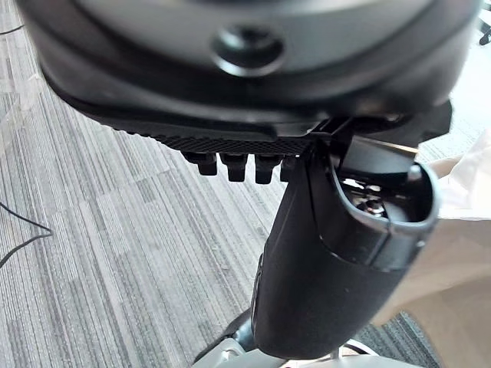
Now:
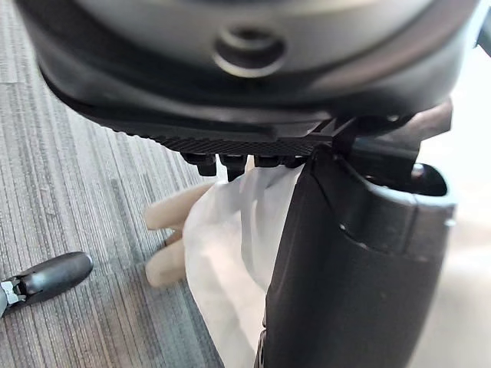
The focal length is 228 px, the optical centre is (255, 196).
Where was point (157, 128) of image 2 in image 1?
on the gripper
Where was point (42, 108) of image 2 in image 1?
[195, 184]
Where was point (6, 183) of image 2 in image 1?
[190, 251]
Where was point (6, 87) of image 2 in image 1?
[167, 175]
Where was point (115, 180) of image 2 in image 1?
[262, 228]
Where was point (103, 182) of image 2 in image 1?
[254, 231]
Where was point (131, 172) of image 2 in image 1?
[271, 217]
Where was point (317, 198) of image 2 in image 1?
on the gripper
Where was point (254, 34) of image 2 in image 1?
on the gripper
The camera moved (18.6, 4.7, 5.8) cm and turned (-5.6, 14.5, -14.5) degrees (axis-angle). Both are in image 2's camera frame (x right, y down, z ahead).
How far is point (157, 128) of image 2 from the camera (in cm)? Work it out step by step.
Same point in image 1: it moves with the camera, so can't triangulate
Depth by eye: about 6.0 cm
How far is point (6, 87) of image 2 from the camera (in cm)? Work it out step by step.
Same point in image 1: (167, 175)
Lens distortion: too large to triangulate
Depth by eye: about 49.1 cm
